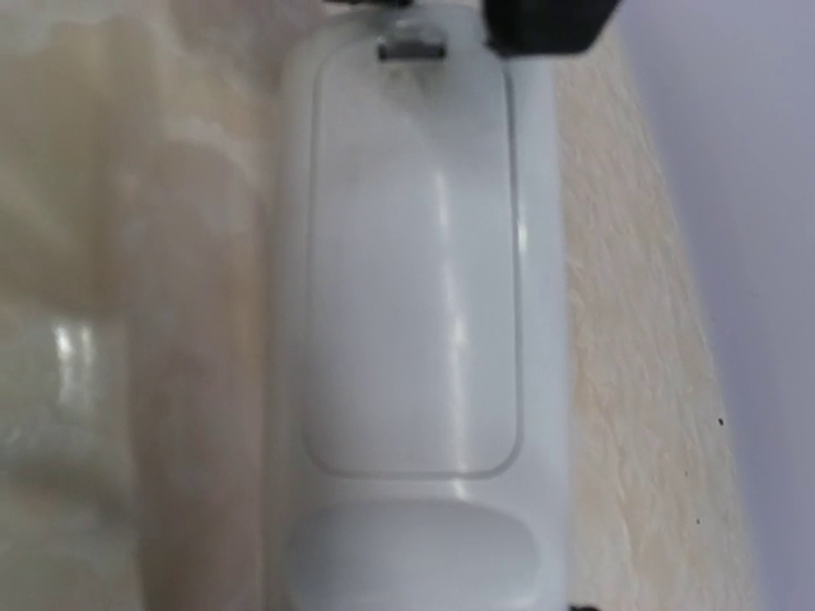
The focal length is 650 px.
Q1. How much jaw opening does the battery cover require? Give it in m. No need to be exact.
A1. 0.03 m

